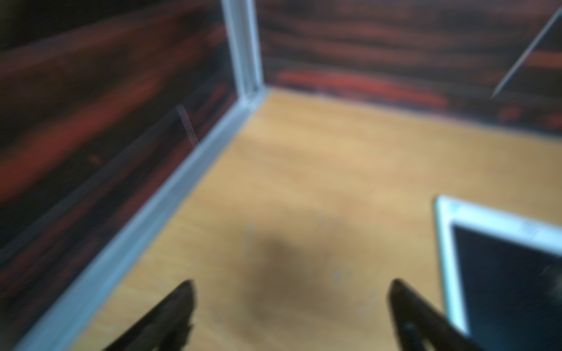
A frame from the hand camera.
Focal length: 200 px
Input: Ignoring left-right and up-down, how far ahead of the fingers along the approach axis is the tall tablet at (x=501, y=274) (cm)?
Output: 6.6 centimetres from the fingertips.
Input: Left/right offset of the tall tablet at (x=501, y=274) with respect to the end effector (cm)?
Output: Maybe 20.7 centimetres right.
